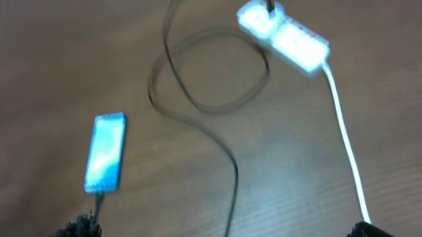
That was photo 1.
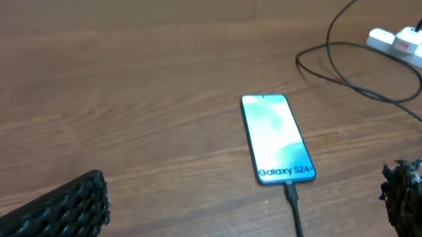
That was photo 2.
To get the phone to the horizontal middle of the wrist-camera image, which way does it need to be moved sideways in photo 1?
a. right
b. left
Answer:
a. right
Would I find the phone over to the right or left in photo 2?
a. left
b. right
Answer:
b. right
